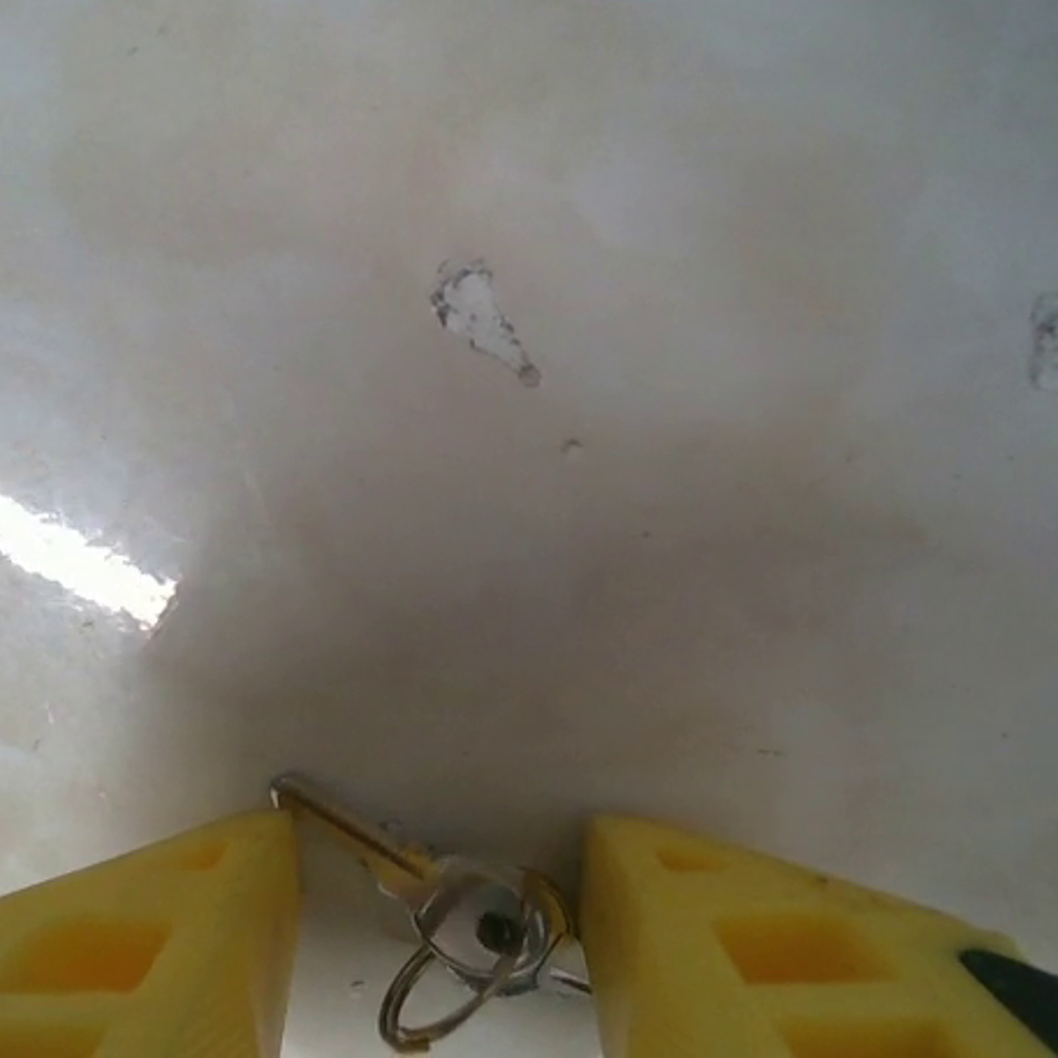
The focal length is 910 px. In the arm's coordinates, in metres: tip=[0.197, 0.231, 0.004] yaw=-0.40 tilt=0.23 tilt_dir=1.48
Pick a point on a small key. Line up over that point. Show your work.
Small key: pixel (380, 848)
Spot straight below the gripper: (444, 856)
Error right in the picture: about -0.007 m
Error up in the picture: about 0.002 m
Picture right, in the arm's axes = (cos(yaw), sin(yaw)) = (cos(-0.40), sin(-0.40)) = (0.921, -0.389)
Picture up, in the arm's axes = (-sin(yaw), cos(yaw)) = (0.389, 0.921)
Move = error right * picture right + error up * picture up = -0.007 * (0.921, -0.389) + 0.002 * (0.389, 0.921) = (-0.006, 0.005) m
Target = tip + move = (0.197, 0.231) + (-0.006, 0.005) = (0.191, 0.236) m
Distance to move = sqrt((-0.006)^2 + 0.005^2) = 0.008 m
Already lined up (within 0.02 m)? 0.008 < 0.02, so yes
